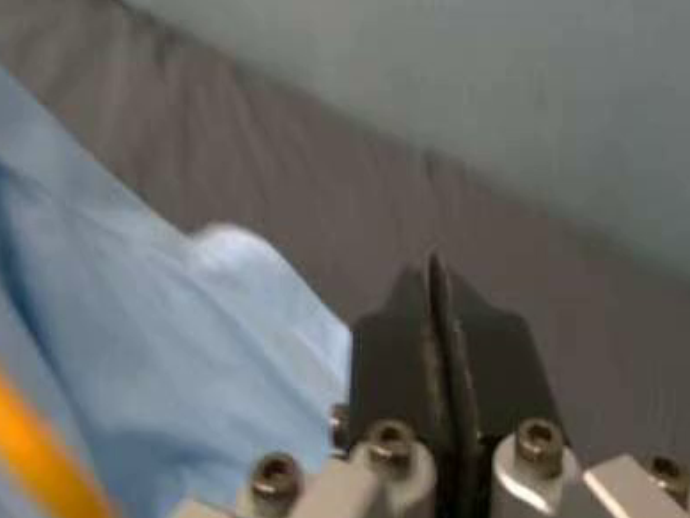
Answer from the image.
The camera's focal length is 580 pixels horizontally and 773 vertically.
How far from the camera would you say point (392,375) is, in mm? 105 mm
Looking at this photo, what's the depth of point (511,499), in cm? 8 cm
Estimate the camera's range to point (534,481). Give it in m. 0.08 m
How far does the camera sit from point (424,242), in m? 0.53 m
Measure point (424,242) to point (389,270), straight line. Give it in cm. 4 cm
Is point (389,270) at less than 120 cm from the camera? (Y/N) Y
